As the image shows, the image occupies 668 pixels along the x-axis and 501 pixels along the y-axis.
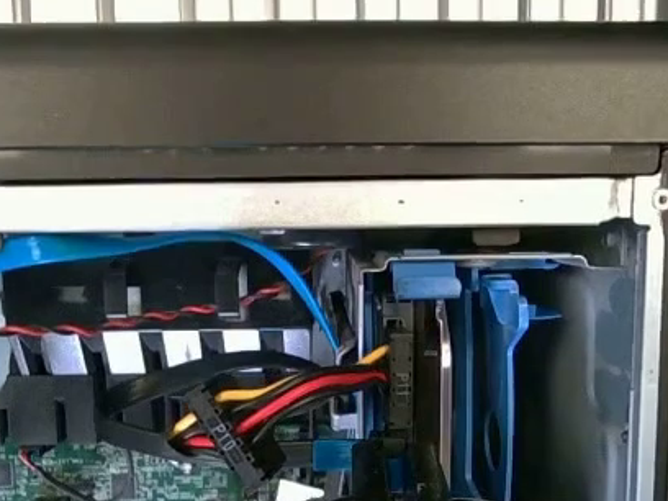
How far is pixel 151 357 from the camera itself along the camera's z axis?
225 millimetres

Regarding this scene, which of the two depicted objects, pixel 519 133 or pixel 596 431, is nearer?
pixel 519 133

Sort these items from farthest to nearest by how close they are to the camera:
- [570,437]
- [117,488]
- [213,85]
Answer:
[117,488] > [570,437] > [213,85]

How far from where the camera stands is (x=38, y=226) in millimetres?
148

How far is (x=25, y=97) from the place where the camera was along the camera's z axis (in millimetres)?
145

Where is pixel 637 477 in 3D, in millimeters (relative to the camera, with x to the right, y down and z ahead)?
(77, 57, 158)

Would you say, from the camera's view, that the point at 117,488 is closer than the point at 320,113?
No

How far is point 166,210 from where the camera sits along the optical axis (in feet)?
0.486

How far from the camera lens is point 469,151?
14.8 centimetres

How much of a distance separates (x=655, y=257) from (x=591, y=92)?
0.042 m

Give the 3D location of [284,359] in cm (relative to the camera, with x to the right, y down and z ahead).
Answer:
(-1.6, 3.6, 21.0)

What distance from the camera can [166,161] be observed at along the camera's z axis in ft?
0.482

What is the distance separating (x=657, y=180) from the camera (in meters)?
0.149

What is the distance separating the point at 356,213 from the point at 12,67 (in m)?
0.083

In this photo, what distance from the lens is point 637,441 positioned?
15.7 centimetres

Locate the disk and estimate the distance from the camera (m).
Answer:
(421, 377), 0.170 m

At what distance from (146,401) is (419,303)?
0.348 feet

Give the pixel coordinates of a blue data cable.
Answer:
[117, 246]

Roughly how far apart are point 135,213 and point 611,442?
141 millimetres
